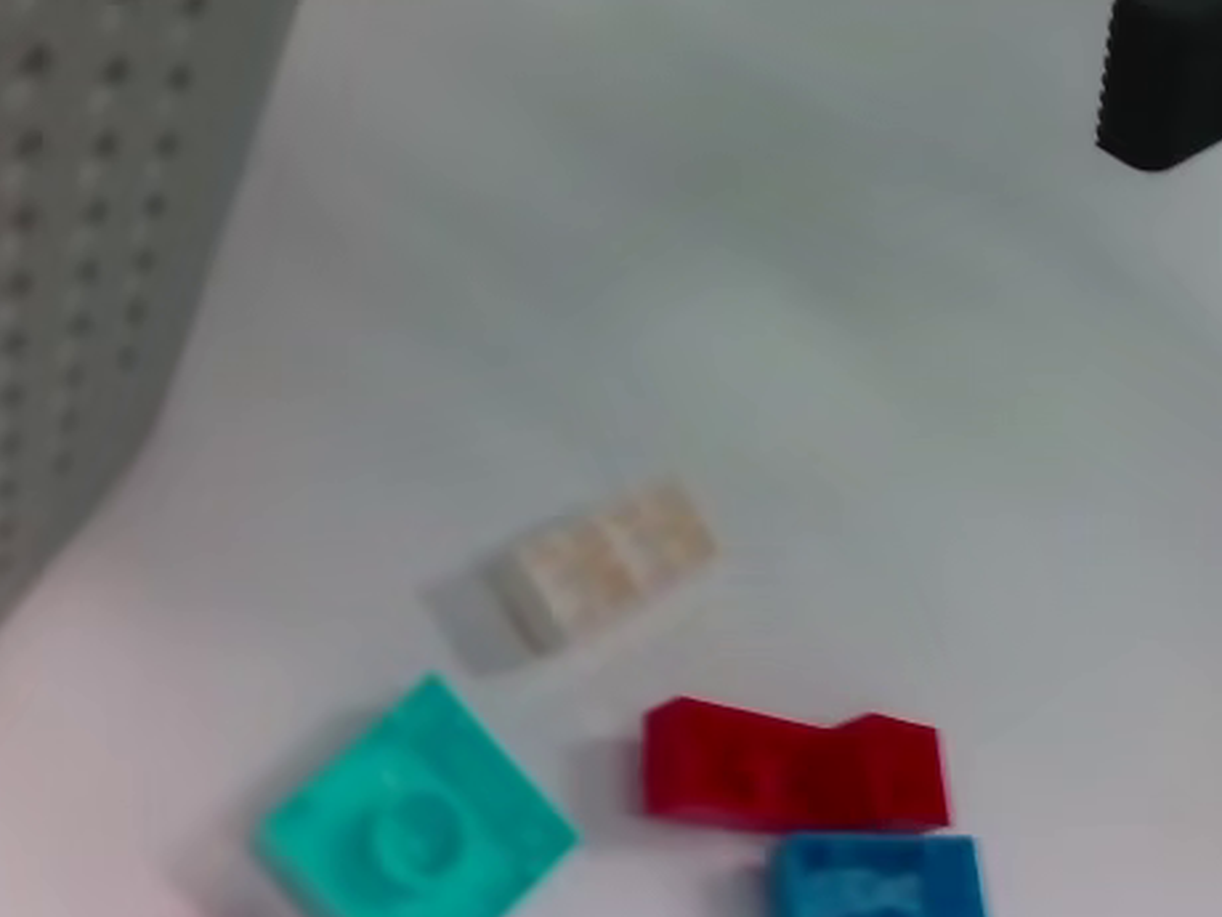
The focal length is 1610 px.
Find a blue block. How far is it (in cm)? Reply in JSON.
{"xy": [880, 891], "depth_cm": 24.4}
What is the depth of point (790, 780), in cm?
24.7
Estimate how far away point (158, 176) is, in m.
0.16
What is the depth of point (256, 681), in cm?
23.2
